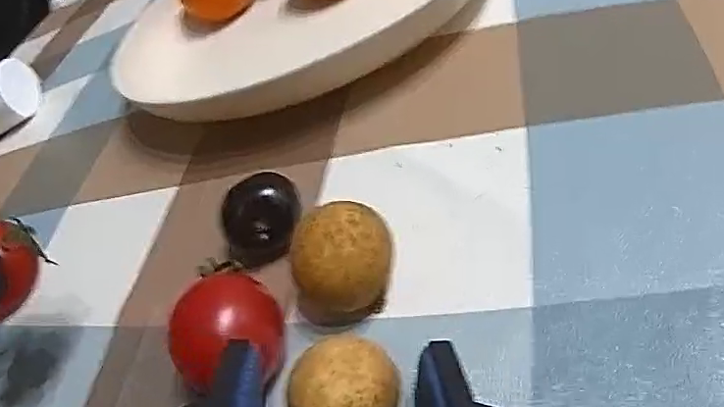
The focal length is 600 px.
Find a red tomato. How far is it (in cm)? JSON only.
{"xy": [228, 308], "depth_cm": 13.9}
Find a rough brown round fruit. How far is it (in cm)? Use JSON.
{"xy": [342, 246], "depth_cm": 14.2}
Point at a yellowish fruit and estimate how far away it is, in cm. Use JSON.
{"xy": [342, 396], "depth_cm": 11.6}
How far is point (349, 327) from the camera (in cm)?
15.4
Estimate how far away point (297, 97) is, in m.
0.21
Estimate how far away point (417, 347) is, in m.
0.14
